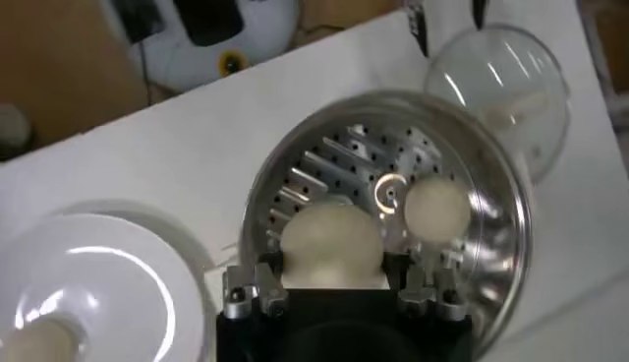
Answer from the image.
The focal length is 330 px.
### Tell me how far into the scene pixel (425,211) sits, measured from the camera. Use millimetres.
about 355 mm

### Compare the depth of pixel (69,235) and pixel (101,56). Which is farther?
pixel (101,56)

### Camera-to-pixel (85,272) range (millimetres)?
about 453 mm

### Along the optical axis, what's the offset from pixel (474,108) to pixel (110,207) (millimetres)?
about -97 mm

